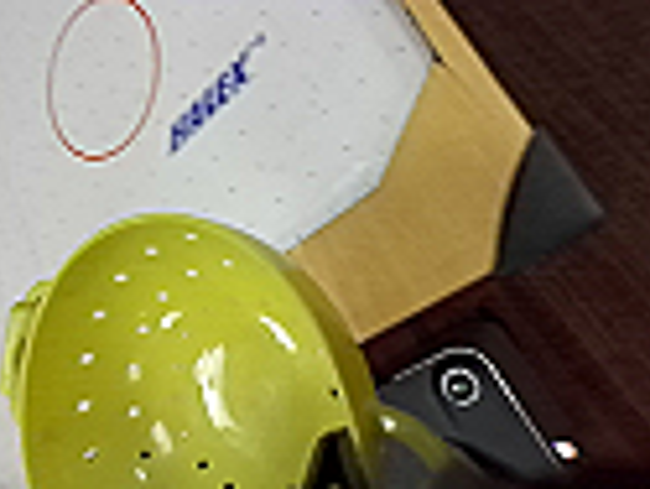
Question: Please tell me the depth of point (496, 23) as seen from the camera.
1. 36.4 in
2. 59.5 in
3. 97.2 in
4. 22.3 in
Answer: 1

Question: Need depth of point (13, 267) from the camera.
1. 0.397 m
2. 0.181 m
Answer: 1

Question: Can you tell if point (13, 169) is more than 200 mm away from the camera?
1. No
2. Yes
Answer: 2

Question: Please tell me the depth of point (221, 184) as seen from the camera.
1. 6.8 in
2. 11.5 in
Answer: 2

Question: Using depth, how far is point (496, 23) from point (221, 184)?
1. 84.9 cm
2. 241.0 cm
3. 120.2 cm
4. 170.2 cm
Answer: 1

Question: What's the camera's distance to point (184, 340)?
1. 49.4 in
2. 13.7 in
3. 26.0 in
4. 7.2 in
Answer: 4

